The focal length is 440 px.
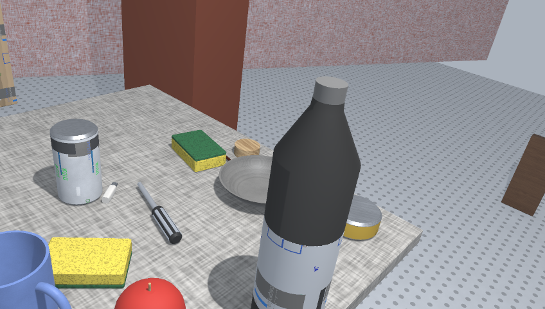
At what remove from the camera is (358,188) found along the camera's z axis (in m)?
2.388

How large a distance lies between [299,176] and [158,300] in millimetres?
206

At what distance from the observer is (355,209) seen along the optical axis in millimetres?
715

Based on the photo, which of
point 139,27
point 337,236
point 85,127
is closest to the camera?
point 337,236

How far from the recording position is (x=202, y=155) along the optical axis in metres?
0.814

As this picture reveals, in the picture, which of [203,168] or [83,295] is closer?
[83,295]

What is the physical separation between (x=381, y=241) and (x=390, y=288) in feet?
3.833

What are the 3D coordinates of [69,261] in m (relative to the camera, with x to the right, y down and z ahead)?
(-0.255, 0.133, 0.552)

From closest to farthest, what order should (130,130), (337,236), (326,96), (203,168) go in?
(326,96), (337,236), (203,168), (130,130)

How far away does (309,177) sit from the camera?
402mm

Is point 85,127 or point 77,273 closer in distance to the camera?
point 77,273

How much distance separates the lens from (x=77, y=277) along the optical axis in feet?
1.774

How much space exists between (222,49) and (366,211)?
46.48 inches

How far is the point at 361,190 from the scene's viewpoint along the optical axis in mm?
2374

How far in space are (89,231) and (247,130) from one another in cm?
221.1

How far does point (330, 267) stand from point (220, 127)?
1.904ft

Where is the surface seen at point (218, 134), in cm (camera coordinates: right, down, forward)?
(-11.8, -4.4, 96.0)

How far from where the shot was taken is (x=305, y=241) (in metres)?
0.436

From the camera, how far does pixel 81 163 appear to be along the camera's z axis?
0.655 m

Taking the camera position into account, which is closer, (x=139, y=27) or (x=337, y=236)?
(x=337, y=236)

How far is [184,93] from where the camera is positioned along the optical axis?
5.685 ft

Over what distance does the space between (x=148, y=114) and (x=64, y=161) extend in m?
0.367

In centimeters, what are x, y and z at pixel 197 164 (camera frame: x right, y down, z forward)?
(-13.7, 1.8, 80.8)
